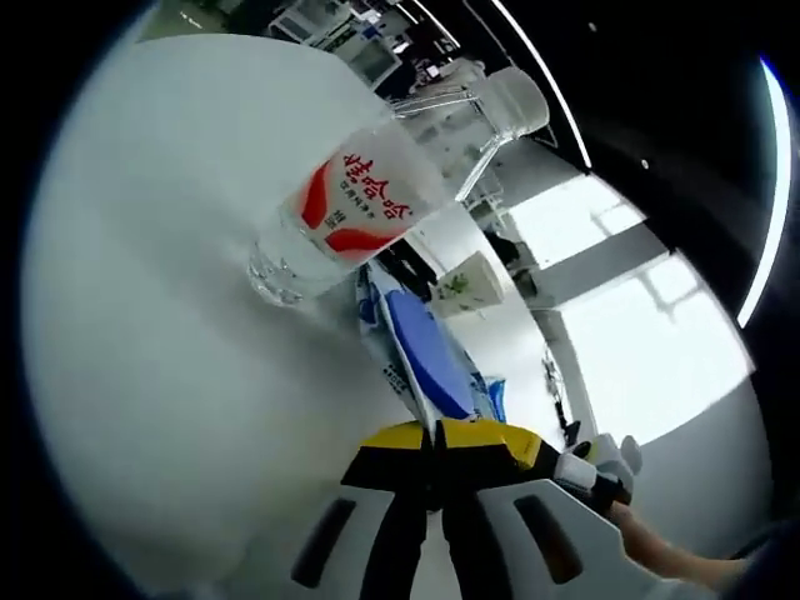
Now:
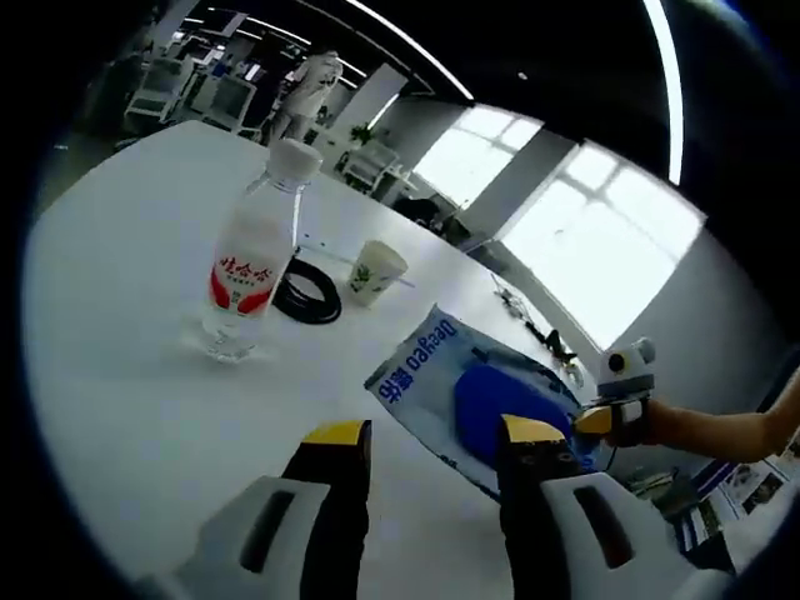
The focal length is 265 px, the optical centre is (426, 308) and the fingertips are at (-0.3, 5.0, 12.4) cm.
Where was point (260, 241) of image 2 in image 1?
[420, 162]
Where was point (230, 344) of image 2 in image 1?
[282, 279]
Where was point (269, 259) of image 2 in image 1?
[416, 195]
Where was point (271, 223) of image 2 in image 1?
[447, 149]
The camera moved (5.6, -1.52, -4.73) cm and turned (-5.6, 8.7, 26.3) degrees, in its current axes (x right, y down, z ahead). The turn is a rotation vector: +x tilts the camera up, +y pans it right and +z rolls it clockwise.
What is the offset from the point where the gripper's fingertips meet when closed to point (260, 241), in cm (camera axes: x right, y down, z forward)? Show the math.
In image 1: (420, 162)
Lens distortion: large, but it mostly cancels out here
With the camera's turn undone = (420, 162) rotated by (5.6, -8.7, -26.3) degrees = (302, 151)
Disparity in y = 151 − 241 = -90 px
Pixels from centre = 151 − 308 = -157 px
Depth = (focal length × move down − pixels from centre × move ahead) ÷ disparity = (265 × (-1.52) − (-157) × (-4.73)) ÷ (-90) = (-402.8 − 742.61) ÷ (-90) = -1145.41 ÷ (-90) = 12.7 cm
Right of the camera ≈ -9.5 cm
Down from the camera ≈ -3.8 cm
Offset = (right, down, depth) − fingertips = (-9.5, -3.8, 12.7) − (-0.3, 5.0, 12.4) = (-9.2, -8.8, 0.3) cm
Would closing now pinch that exact spot? no
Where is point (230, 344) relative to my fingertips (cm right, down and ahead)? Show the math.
In image 1: (282, 279)
Lens distortion: too large to triangulate
Depth by eye ≈ 16.5 cm
Right of the camera ≈ -15.4 cm
Down from the camera ≈ 2.8 cm
Offset = (right, down, depth) − fingertips = (-15.4, 2.8, 16.5) − (-0.3, 5.0, 12.4) = (-15.1, -2.2, 4.1) cm
Would closing now pinch that exact spot? no
